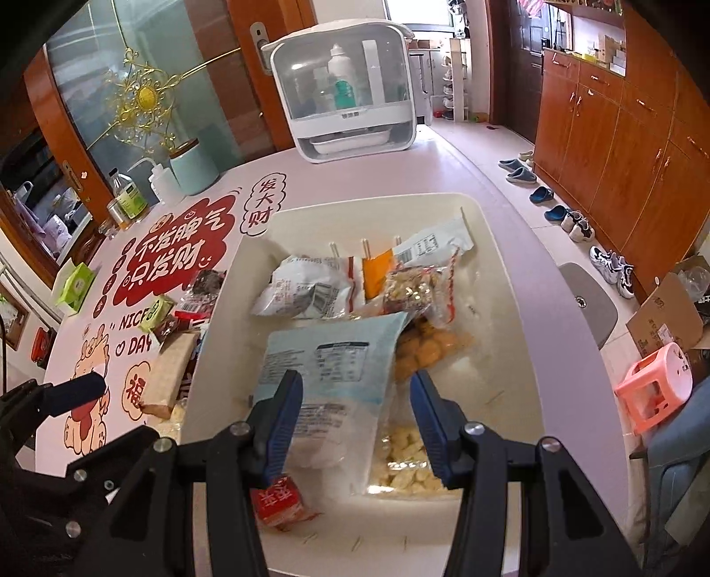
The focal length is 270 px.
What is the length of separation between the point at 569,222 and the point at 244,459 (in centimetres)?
179.9

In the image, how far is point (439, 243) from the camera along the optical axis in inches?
9.63

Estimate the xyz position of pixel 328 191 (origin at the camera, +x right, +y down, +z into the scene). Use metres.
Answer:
(-0.047, -0.198, 0.440)

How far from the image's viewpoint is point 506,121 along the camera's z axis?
217.2 cm

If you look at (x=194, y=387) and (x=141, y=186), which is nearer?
(x=194, y=387)

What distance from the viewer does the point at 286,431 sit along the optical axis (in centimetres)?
9.0

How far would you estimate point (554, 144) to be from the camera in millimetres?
1227

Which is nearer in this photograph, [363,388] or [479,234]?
[363,388]

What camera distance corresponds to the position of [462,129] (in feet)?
7.187

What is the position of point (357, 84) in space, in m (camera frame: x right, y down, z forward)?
(0.004, -0.415, 0.384)

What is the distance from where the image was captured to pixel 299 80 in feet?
1.200

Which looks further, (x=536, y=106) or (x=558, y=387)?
(x=536, y=106)

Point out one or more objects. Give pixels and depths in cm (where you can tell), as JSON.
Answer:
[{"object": "cream tray", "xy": [490, 296], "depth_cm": 21.0}, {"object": "white crumpled packet", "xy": [306, 291], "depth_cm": 25.8}, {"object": "small red packet", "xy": [278, 504], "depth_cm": 15.8}, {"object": "orange packet", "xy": [376, 278]}, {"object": "pale blue bag", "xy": [337, 360], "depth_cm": 18.7}]

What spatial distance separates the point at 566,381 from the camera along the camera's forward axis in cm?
20.0

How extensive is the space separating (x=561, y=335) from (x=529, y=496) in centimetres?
24.1

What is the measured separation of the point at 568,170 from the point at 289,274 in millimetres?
1944

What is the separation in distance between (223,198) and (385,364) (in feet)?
1.771

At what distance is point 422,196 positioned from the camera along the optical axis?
24.9 cm
